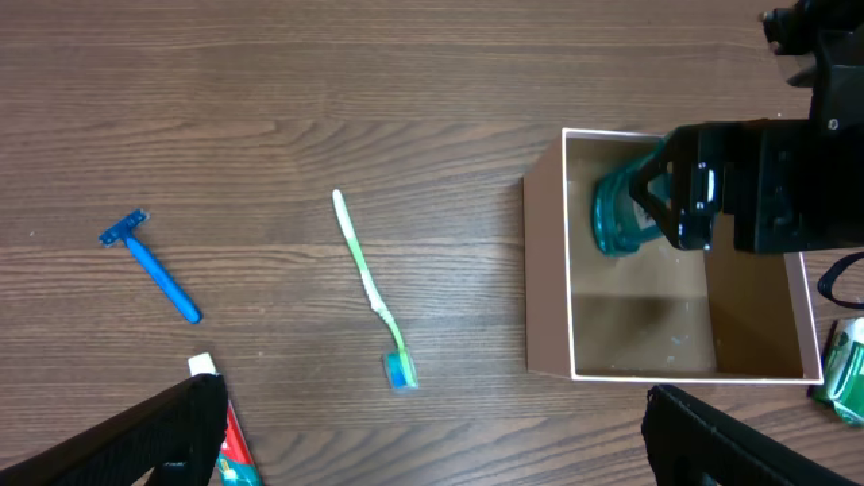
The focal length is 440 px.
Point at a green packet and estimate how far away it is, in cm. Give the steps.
Location: (841, 392)
Endpoints: (838, 324), (838, 413)
Size in the image = 413 - 324 = 89 px
Actual size ≈ 8.4 cm
Distance from the camera = focal length × actual size / size in the image = 440 × 8.4 / 89 = 41.5 cm
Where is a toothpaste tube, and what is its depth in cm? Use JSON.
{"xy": [235, 465], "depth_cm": 33.7}
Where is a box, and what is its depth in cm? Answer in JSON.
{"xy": [664, 315], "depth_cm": 41.3}
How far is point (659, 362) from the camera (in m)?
0.403
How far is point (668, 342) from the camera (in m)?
0.407
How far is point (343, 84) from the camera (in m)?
0.436
